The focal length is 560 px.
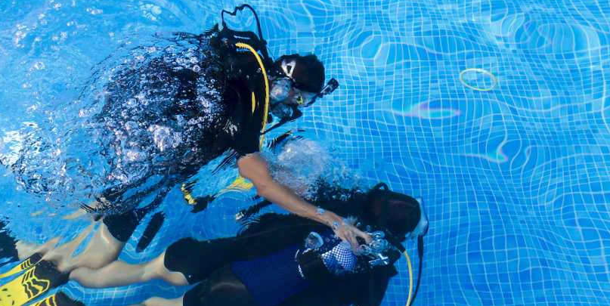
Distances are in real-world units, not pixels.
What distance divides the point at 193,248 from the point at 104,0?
2233 mm

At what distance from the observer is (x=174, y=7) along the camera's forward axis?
4.43 m

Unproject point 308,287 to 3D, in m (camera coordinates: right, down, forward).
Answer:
(0.01, 0.73, 3.03)

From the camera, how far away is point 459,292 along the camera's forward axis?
12.2 feet

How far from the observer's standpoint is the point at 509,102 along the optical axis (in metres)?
4.57

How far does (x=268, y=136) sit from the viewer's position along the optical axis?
387 centimetres

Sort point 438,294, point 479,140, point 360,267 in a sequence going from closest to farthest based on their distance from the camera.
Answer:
point 360,267 → point 438,294 → point 479,140

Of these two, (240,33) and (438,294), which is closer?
(240,33)

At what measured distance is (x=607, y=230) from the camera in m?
4.05

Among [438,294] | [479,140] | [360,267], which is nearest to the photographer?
[360,267]

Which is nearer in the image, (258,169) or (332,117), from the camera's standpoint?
(258,169)

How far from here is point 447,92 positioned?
454 cm

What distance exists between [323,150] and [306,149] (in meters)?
0.13

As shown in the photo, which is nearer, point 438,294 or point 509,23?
point 438,294

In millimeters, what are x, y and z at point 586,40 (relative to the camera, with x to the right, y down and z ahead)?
(2351, -946, 5007)

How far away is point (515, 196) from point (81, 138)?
298 cm

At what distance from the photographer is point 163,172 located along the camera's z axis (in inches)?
127

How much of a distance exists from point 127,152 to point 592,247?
3.13 m

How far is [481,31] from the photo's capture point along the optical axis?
4.94 metres

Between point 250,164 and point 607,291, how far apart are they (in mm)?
2499

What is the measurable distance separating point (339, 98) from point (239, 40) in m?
1.57

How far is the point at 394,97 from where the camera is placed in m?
4.47

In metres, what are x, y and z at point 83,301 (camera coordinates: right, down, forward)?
(-1.36, 0.91, 3.28)
